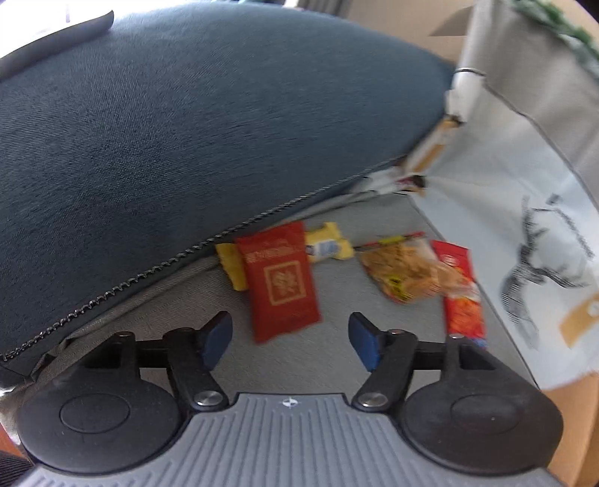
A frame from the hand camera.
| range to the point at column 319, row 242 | 0.24 m |
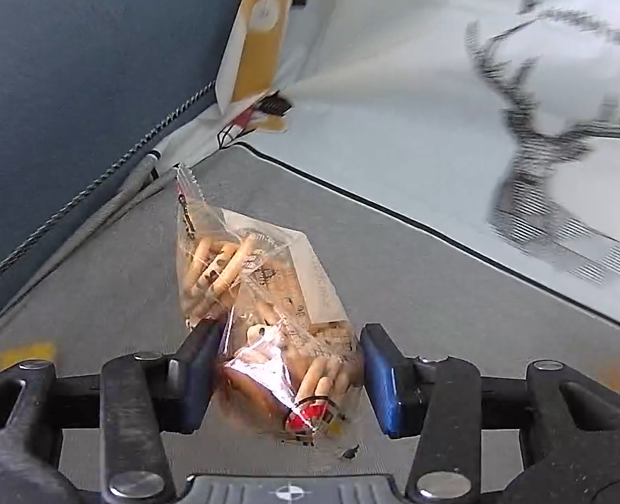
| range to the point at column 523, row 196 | 0.36 m |
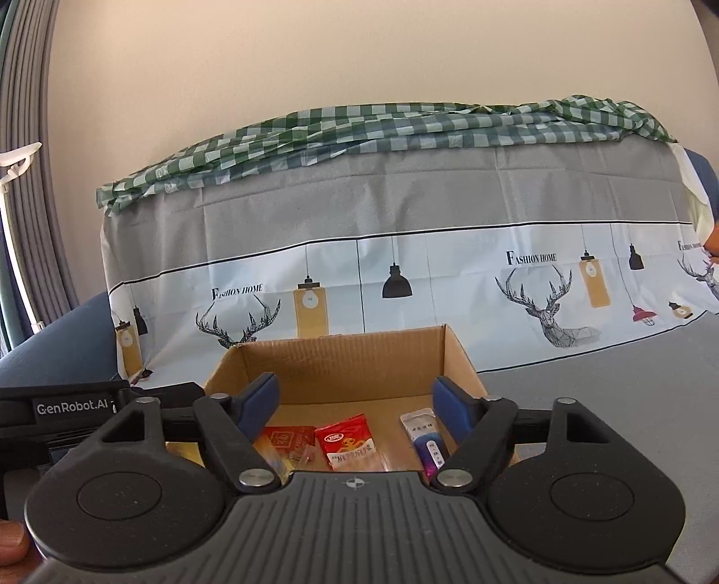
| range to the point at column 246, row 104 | 0.71 m |
